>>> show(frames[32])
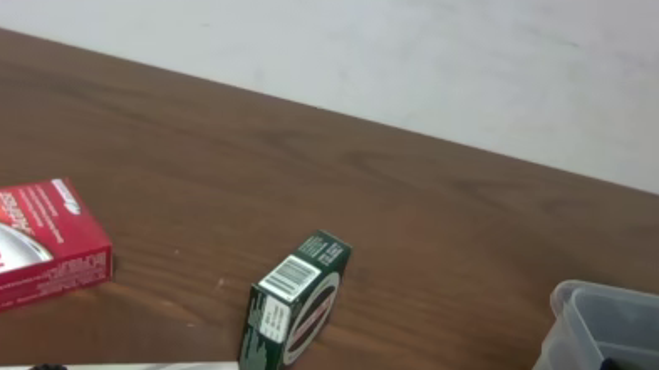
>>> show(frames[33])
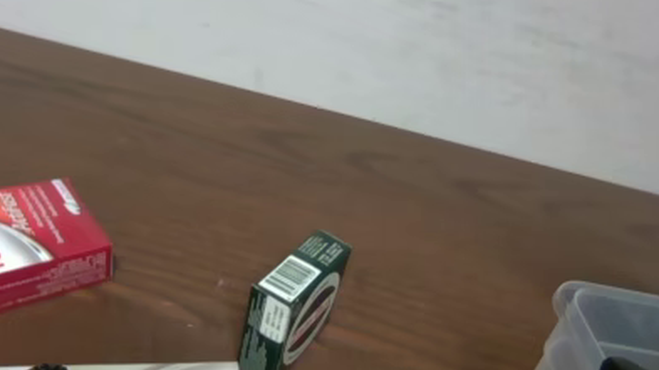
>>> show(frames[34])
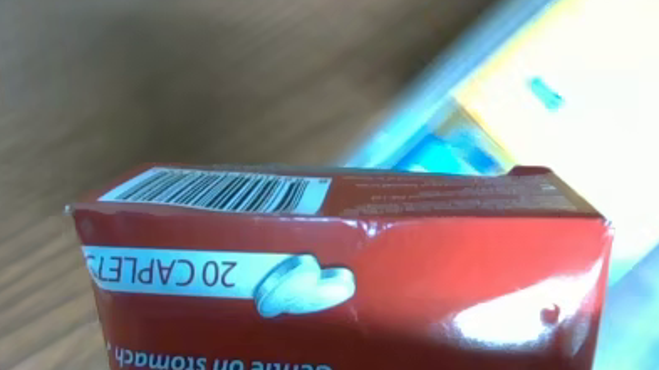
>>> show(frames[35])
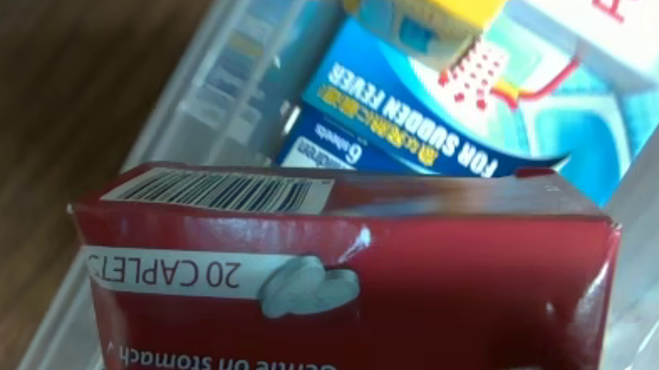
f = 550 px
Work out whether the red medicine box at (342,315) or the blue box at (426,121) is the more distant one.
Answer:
Probably the blue box.
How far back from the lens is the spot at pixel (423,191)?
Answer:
It's about 7.6cm away.
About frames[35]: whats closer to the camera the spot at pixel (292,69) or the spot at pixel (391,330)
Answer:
Looks like the spot at pixel (391,330).
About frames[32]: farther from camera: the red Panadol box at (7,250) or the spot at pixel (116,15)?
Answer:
The spot at pixel (116,15) is more distant.
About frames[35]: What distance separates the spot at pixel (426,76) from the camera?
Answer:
I'd say 17.6cm.
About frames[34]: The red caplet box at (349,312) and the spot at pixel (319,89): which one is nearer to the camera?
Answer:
Looks like the red caplet box at (349,312).
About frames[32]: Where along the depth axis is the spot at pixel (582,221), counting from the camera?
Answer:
Depth: 54.5cm.
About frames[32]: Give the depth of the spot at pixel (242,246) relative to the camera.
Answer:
38.0cm or so.
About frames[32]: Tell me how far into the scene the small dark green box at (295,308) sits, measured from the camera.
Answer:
It's 26.0cm away.
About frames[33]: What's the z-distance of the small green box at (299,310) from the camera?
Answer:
It's 26.6cm away.
